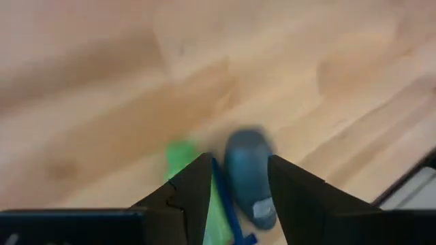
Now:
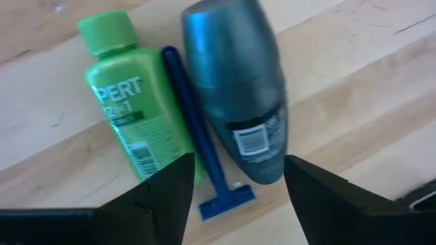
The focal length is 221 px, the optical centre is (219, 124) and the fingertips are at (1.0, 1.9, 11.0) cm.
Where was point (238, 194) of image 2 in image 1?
[247, 240]
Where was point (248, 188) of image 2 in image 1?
[252, 236]
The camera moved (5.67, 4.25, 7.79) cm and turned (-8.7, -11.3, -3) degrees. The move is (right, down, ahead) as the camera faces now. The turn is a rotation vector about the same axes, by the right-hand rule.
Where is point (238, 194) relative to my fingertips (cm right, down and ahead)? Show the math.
In image 1: (247, 240)
Lens distortion: small
Corrected for the turn = (247, 240) rotated by (8.7, 11.3, 3) degrees = (284, 206)
Disparity in x = 284 - 238 = 46 px
Pixels from centre = 284 - 219 = 65 px
Depth = (focal length * move right - pixels from centre * move ahead) / disparity = (221 * 5.67 - 65 * 7.79) / 46 = (1253.07 - 506.35) / 46 = 746.72 / 46 = 16.2 cm
Right of the camera = (x - centre x) * depth / focal length = (238 - 219) * 16.2 / 221 = 1.4 cm
Down from the camera = (y - centre y) * depth / focal length = (194 - 124) * 16.2 / 221 = 5.1 cm
From the fingertips = (right, down, depth) - fingertips = (1.4, 5.1, 16.2) - (1.0, 1.9, 11.0) = (0.4, 3.2, 5.2) cm
Would closing now pinch that exact spot? no
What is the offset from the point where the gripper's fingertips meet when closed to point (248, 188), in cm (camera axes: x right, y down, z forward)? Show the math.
In image 1: (252, 236)
Lens distortion: small
Corrected for the turn = (252, 236) rotated by (8.7, 11.3, 3) degrees = (290, 203)
Disparity in x = 290 - 248 = 42 px
Pixels from centre = 290 - 219 = 71 px
Depth = (focal length * move right - pixels from centre * move ahead) / disparity = (221 * 5.67 - 71 * 7.79) / 42 = (1253.07 - 553.09) / 42 = 699.98 / 42 = 16.7 cm
Right of the camera = (x - centre x) * depth / focal length = (248 - 219) * 16.7 / 221 = 2.2 cm
Down from the camera = (y - centre y) * depth / focal length = (188 - 124) * 16.7 / 221 = 4.8 cm
From the fingertips = (right, down, depth) - fingertips = (2.2, 4.8, 16.7) - (1.0, 1.9, 11.0) = (1.2, 2.9, 5.7) cm
Would closing now pinch that exact spot? no
